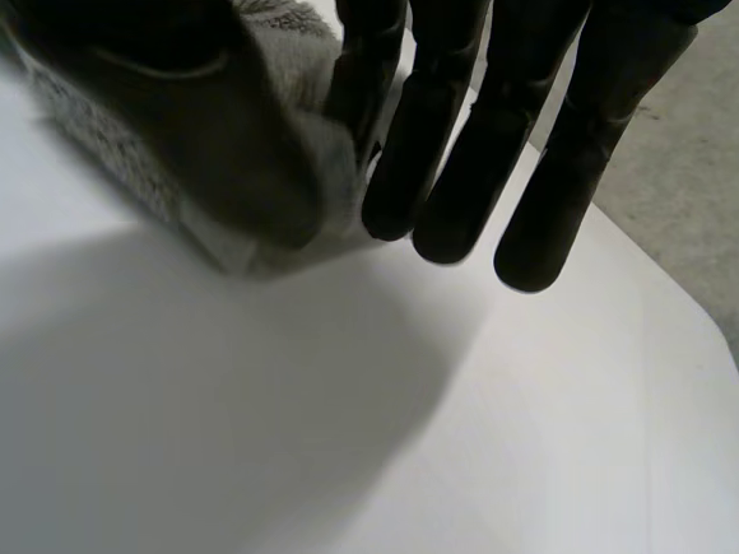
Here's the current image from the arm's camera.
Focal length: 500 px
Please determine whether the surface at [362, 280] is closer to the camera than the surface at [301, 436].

no

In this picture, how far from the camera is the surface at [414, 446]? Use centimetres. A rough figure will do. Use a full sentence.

The surface at [414, 446] sits 14 centimetres from the camera.

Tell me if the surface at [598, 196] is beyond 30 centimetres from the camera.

yes

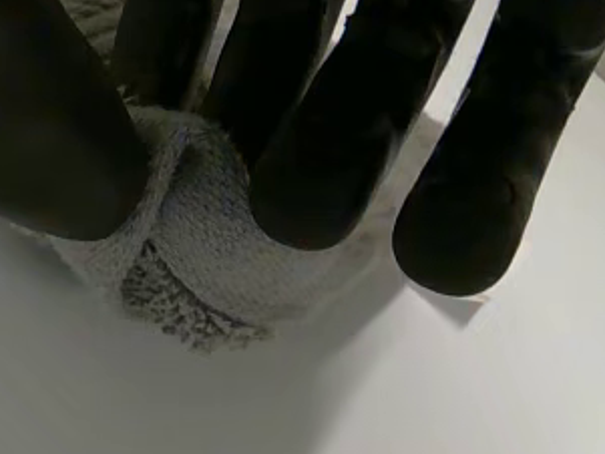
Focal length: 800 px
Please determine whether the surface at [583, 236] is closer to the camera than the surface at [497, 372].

no

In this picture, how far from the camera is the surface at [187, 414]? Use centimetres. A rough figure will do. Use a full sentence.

The surface at [187, 414] sits 16 centimetres from the camera.

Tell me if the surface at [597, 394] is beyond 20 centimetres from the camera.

yes

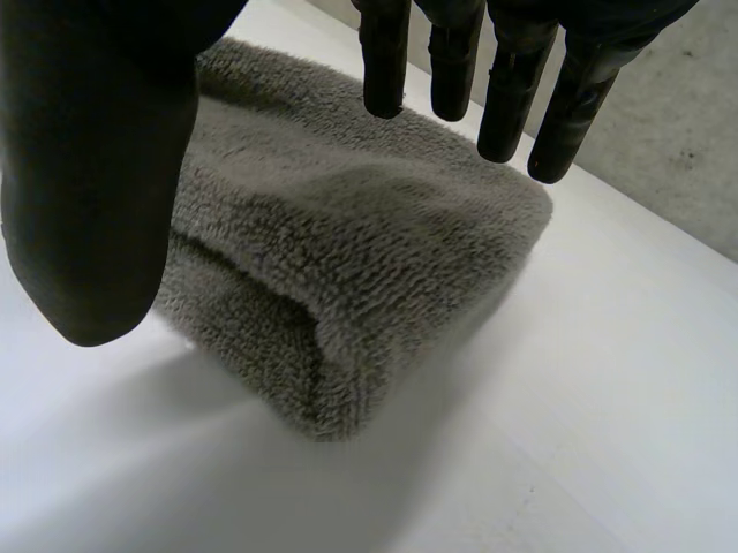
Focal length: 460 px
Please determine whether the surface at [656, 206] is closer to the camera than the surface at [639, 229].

no

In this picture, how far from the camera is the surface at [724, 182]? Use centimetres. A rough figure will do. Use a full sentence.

The surface at [724, 182] sits 54 centimetres from the camera.

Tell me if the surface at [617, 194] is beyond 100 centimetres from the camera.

no

